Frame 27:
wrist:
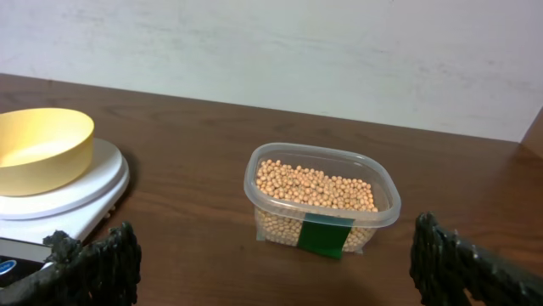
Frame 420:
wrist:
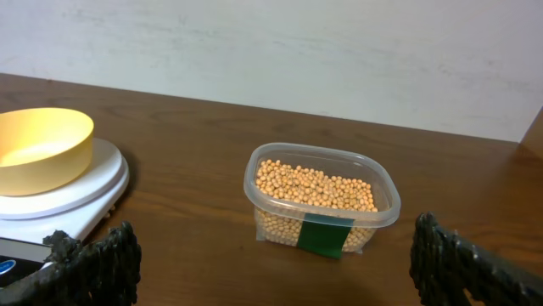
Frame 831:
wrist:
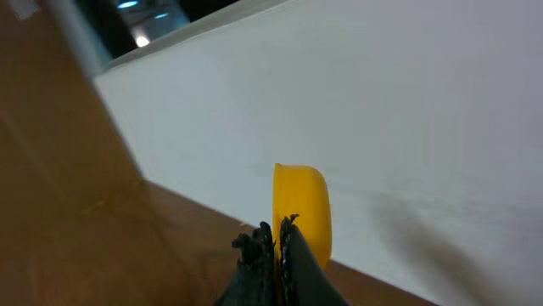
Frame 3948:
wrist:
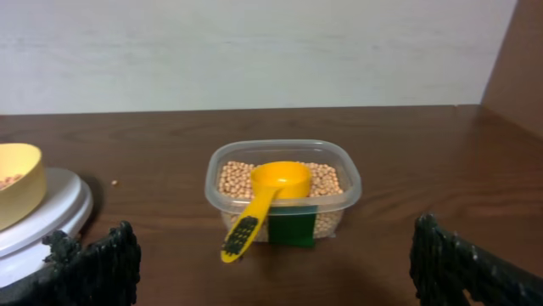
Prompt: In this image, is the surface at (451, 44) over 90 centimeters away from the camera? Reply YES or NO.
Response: NO

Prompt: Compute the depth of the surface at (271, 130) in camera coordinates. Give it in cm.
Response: It's 52.7 centimeters away.

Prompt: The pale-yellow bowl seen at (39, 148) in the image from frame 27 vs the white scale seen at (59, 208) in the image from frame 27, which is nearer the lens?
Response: The white scale.

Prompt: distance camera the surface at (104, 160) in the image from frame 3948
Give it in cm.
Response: Looks like 44.4 centimeters.

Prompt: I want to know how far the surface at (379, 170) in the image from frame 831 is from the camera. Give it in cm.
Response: Looks like 28.6 centimeters.

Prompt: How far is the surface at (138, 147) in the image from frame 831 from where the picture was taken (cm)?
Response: The surface at (138, 147) in the image from frame 831 sits about 82.4 centimeters away.

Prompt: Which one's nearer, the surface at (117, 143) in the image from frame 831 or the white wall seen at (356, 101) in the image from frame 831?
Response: The white wall seen at (356, 101) in the image from frame 831, it seems.

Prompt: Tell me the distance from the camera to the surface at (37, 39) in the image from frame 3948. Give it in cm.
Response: I'd say 51.5 centimeters.

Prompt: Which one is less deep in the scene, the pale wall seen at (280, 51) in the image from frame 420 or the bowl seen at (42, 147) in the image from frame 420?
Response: That would be the bowl.

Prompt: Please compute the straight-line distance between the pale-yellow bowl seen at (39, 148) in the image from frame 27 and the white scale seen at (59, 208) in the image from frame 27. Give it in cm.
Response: About 10.5 centimeters apart.

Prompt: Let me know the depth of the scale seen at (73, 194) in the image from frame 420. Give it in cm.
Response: The camera is 27.6 centimeters from the scale seen at (73, 194) in the image from frame 420.

